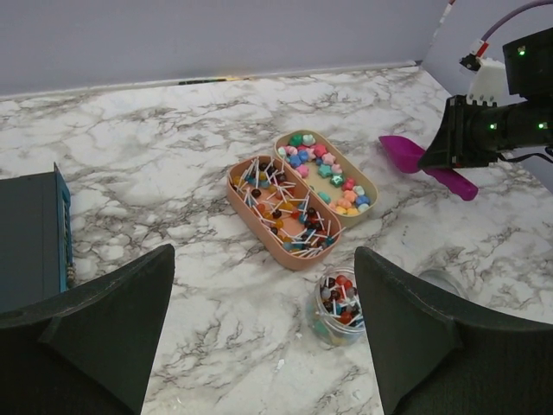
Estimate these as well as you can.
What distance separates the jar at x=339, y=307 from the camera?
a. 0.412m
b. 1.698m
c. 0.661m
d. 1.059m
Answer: a
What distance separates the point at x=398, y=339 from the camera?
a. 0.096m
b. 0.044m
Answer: a
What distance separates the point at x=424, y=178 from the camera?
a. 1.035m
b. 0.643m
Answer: b
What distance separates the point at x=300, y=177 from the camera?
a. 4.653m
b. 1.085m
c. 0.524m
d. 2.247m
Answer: c
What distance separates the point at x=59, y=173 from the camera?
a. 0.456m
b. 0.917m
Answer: a
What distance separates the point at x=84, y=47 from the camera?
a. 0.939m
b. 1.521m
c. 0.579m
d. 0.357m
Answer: c
